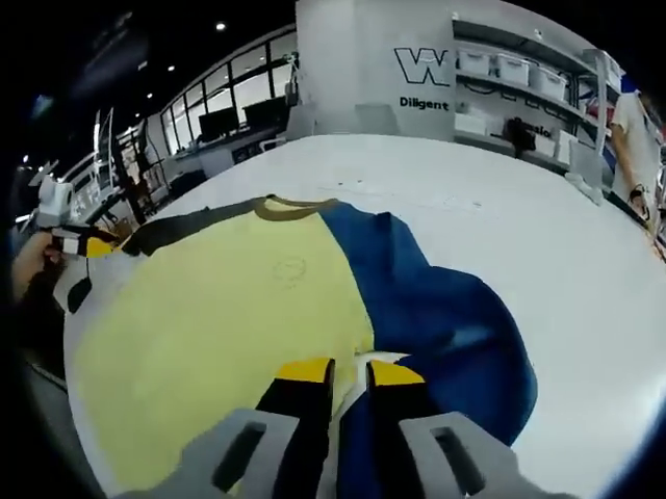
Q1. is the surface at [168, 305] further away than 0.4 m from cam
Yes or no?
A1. no

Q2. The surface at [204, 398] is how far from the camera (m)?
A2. 0.109 m

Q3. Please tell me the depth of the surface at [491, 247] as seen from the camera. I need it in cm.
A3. 20.9 cm

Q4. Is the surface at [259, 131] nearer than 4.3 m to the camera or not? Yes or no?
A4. yes

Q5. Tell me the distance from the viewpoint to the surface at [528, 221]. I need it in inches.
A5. 9.8 in

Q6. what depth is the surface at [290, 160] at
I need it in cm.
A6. 55.6 cm

